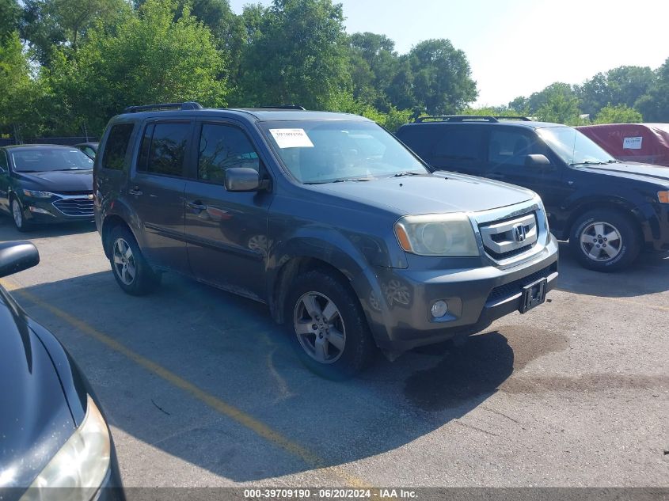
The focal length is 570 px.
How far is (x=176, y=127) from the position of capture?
5418 mm

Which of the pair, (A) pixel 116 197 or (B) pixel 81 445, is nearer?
(B) pixel 81 445

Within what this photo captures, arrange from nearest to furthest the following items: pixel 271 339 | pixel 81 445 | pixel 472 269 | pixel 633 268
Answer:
pixel 81 445 < pixel 472 269 < pixel 271 339 < pixel 633 268

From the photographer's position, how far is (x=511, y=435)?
3379 mm

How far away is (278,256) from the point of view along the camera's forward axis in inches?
168

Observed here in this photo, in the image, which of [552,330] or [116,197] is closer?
[552,330]

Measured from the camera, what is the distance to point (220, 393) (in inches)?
156

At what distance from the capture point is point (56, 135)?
25.7 m

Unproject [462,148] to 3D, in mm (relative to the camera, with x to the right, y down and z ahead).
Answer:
(1869, -1488, 8375)

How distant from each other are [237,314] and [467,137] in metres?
4.60

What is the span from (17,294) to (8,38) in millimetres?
26284

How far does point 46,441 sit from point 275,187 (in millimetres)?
2802

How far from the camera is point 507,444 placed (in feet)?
10.8

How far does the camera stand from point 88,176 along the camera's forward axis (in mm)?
10992

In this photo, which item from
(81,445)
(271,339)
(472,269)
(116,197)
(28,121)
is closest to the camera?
(81,445)

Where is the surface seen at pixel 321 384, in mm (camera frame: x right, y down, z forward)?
(-90, 949, 4078)

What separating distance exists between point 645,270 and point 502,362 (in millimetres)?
3876

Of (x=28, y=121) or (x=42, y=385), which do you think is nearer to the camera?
(x=42, y=385)

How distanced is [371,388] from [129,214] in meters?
3.31

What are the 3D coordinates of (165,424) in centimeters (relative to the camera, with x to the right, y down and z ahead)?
(-105, 108, 357)

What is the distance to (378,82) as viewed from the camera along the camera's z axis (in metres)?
76.8

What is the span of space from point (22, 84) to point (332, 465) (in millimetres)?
23644

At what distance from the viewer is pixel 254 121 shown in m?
4.71
